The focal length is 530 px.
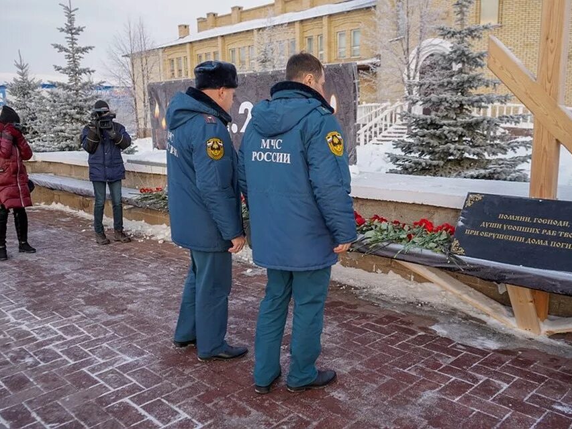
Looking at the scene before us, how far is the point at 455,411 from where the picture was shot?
2843mm

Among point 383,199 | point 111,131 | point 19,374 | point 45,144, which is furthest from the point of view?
point 45,144

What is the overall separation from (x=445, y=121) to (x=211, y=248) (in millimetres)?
7192

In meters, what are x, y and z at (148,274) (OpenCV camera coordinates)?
(-1.49, 0.66, 5.74)

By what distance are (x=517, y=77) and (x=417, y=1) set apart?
58.9 feet

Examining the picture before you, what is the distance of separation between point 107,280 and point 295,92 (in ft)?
11.6

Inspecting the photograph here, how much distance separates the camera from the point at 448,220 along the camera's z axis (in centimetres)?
458

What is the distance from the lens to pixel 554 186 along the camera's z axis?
12.4 ft

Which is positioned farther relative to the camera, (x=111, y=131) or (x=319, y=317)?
(x=111, y=131)

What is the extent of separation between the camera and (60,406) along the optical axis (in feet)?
9.97

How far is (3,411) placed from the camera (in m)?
3.00

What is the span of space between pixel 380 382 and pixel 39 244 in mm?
5725

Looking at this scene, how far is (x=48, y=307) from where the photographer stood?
4.73 meters

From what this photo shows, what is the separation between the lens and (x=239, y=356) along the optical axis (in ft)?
11.9

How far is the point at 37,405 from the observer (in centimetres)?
305

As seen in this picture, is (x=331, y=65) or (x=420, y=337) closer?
(x=420, y=337)

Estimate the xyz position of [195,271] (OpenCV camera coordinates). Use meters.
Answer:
(-0.63, 0.40, 3.67)

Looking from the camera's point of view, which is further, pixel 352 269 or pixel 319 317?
pixel 352 269

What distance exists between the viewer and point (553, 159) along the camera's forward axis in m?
3.70

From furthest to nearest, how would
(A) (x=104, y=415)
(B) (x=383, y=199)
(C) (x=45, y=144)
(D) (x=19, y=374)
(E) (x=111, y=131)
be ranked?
(C) (x=45, y=144)
(E) (x=111, y=131)
(B) (x=383, y=199)
(D) (x=19, y=374)
(A) (x=104, y=415)

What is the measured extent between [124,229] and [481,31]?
7168mm

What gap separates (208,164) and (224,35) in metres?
37.6

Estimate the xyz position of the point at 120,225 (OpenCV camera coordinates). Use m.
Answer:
(-2.30, 0.16, 7.36)
